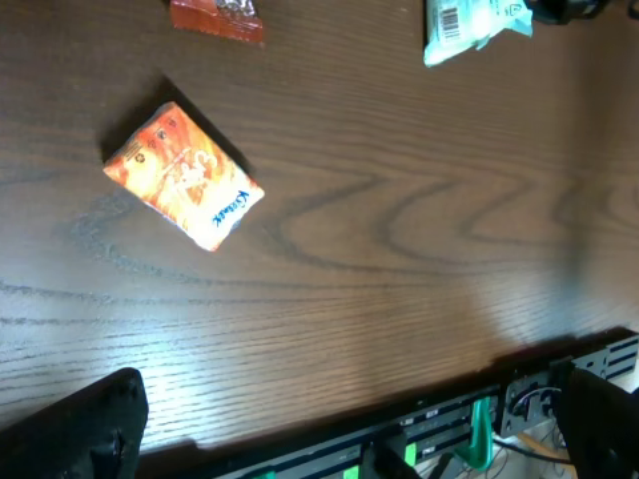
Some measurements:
The photo places pixel <252, 442> at a depth of 33.7 centimeters.
In the depth comparison of pixel <16, 327> and pixel <599, 184>, the closer one is pixel <16, 327>.
Looking through the camera, pixel <45, 285> is about 25.3 centimeters away.
Relative to the camera, pixel <175, 305> sits at a depth of 28.9 centimeters.
Seen from the camera, pixel <72, 108> lies at a depth of 24.2 centimeters.
From where the picture was taken, pixel <195, 241> is about 25.8 centimeters away.
